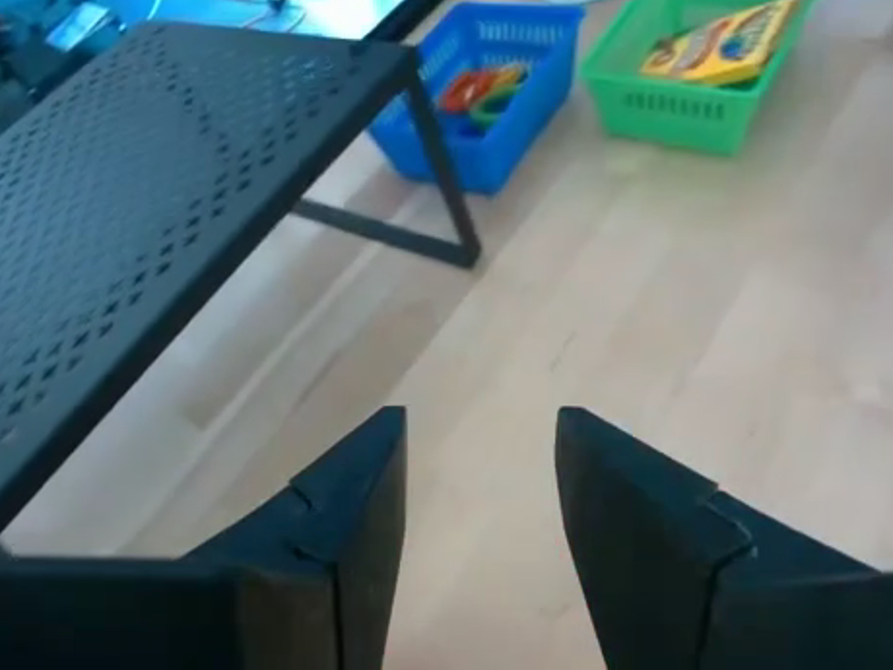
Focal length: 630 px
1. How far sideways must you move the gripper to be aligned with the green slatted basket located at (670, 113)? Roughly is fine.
Maybe 0.15 m to the right.
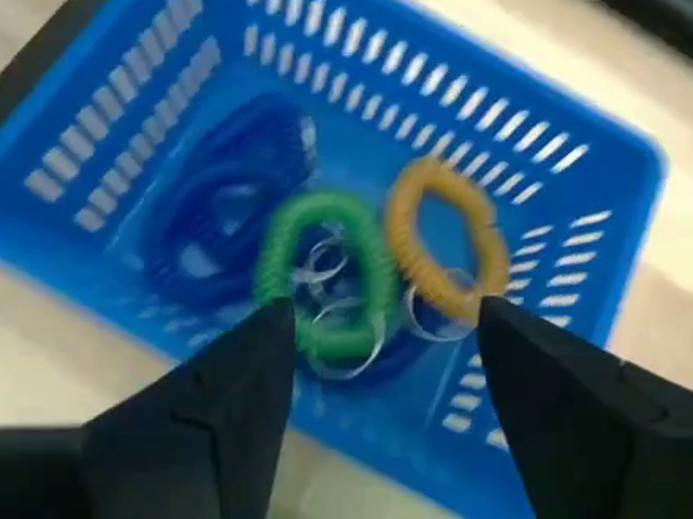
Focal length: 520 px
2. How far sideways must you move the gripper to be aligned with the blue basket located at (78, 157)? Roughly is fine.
Maybe 0.08 m to the left.
